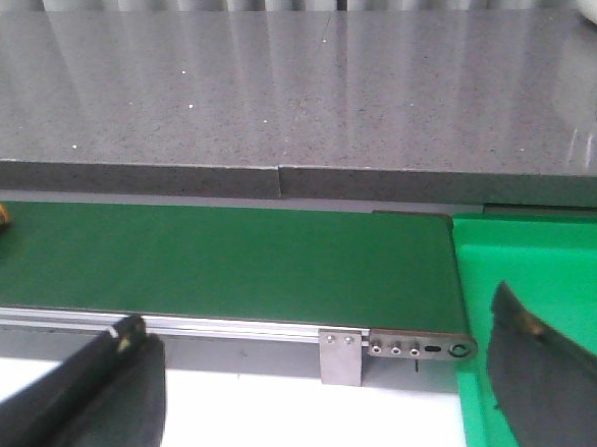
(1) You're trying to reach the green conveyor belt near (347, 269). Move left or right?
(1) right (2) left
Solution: (1)
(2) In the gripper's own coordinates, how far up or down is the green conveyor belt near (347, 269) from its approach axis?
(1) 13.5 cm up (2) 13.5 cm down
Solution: (2)
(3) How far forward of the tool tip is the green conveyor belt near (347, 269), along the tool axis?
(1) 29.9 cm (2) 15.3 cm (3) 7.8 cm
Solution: (1)
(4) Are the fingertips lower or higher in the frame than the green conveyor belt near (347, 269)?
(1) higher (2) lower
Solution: (2)
